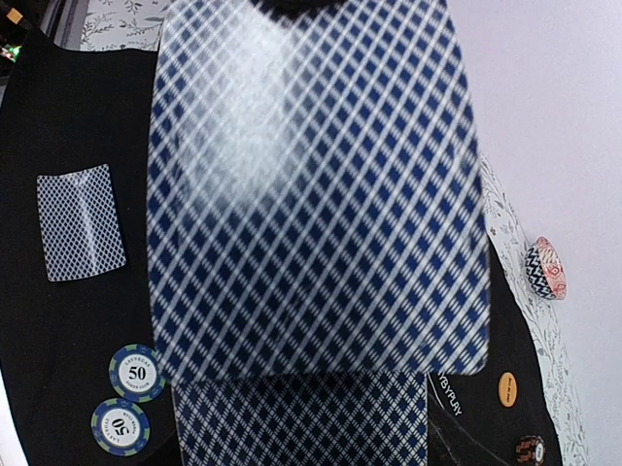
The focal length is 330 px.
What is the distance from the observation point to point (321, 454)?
0.061 meters

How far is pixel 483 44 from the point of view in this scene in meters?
0.567

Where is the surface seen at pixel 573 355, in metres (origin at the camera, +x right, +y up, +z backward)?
(0.530, -0.252, -0.492)

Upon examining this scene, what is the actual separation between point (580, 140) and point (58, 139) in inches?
29.49

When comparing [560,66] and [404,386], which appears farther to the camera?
[560,66]

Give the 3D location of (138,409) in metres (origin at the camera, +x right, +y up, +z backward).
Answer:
(-0.113, -0.116, -0.173)

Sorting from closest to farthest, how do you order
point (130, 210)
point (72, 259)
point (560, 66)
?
point (72, 259)
point (130, 210)
point (560, 66)

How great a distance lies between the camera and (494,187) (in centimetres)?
57.7

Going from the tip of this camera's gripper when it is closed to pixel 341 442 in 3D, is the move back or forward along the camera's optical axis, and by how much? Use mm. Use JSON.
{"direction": "back", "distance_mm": 31}

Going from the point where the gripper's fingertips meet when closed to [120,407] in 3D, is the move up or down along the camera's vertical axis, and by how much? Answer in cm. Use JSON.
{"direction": "down", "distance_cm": 6.1}

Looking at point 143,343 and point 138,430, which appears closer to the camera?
point 138,430

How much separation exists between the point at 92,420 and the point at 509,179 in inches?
28.80

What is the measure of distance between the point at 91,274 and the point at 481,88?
736 mm

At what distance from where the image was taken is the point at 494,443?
310 millimetres

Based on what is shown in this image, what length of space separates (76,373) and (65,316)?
0.039 meters

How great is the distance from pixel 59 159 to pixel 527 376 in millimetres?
620

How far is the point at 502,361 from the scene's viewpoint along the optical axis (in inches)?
14.70

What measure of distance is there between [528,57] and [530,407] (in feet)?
2.064

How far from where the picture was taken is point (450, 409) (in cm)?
29.8

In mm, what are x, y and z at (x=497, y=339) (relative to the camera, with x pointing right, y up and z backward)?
(248, -145, -382)

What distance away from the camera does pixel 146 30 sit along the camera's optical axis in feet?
1.023

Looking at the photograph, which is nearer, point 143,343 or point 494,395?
point 143,343

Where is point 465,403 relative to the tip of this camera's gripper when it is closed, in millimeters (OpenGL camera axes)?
(171, -142, -219)

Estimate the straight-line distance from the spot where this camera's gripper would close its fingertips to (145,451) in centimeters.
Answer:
15.8

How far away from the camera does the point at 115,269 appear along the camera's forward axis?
0.672 ft

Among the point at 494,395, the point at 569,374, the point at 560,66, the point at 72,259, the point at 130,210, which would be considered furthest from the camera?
the point at 569,374

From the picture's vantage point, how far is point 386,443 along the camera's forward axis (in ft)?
0.208
